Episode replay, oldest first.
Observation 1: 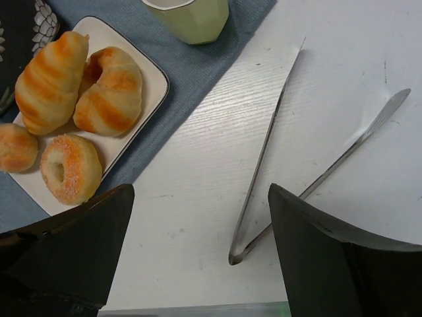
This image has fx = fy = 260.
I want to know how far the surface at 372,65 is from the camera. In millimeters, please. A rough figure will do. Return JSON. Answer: {"estimate_mm": 290}
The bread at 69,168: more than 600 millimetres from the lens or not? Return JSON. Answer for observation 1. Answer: {"estimate": false}
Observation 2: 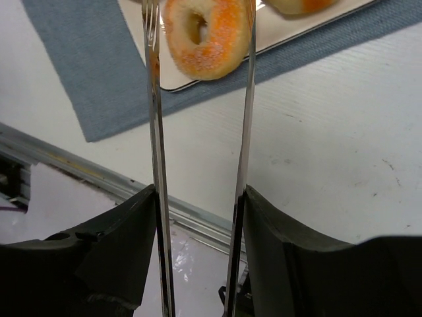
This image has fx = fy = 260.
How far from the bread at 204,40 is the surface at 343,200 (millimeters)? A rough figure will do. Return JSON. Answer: {"estimate_mm": 229}
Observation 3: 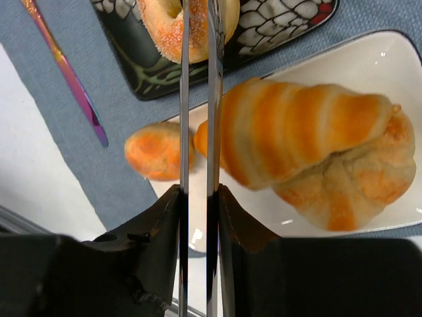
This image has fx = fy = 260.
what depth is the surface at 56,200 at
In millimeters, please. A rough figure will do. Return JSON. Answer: {"estimate_mm": 408}
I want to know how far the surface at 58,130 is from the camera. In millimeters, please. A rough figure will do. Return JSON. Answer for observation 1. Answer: {"estimate_mm": 360}
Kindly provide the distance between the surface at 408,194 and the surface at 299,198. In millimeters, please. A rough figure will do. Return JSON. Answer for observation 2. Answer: {"estimate_mm": 111}
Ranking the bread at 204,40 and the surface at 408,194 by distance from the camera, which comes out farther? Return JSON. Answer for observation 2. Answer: {"estimate": "surface at 408,194"}
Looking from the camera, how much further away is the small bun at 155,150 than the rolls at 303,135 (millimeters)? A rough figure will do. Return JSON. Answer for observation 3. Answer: {"estimate_mm": 70}
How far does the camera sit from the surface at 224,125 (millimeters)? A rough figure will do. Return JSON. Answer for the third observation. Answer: {"estimate_mm": 180}
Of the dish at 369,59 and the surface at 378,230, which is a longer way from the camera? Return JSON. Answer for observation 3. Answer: {"estimate": "surface at 378,230"}
